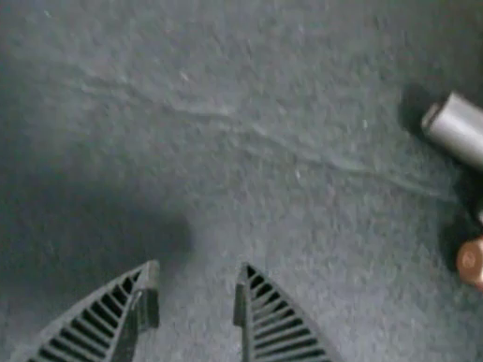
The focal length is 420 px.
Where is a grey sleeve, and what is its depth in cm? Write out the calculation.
Location: (461, 130)
Endpoints: (451, 153), (479, 108)
Apparent span = √((479 - 451)² + (153 - 108)²) = 53 px
Physical span ≈ 1.8 cm
Distance from the camera = focal length · physical span / apparent span = 420 · 1.8 / 53 = 14.3 cm
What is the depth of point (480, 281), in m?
0.14
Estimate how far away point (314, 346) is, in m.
0.09
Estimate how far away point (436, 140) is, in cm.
15.9
